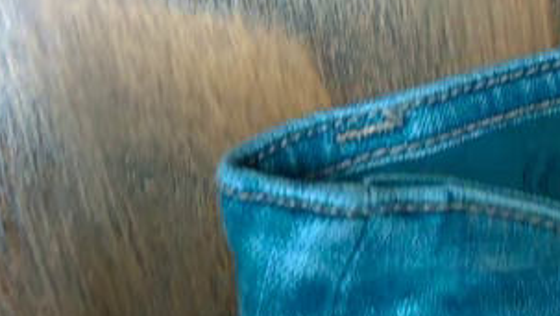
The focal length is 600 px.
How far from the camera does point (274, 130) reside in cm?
9.9

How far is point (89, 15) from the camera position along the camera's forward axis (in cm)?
9.5

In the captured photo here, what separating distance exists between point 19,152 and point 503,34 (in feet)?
0.262

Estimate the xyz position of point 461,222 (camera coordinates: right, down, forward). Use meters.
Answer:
(0.028, 0.010, 0.090)

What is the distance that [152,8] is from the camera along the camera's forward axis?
95mm

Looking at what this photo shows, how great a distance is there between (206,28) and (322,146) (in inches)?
1.03

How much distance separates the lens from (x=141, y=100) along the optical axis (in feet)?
0.319

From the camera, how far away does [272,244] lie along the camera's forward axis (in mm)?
88

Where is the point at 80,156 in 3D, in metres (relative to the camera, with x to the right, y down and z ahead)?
(-0.030, 0.000, 0.098)

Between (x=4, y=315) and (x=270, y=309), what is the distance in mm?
43

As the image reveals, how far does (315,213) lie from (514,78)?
0.044 metres

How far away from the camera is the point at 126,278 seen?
102 mm

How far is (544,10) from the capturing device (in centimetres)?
9.9

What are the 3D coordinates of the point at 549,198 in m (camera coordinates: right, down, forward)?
(0.050, 0.007, 0.104)

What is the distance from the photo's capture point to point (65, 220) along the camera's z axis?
0.326 feet

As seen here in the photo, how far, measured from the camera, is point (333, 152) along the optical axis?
0.100 meters

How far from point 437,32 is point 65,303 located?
2.95 inches
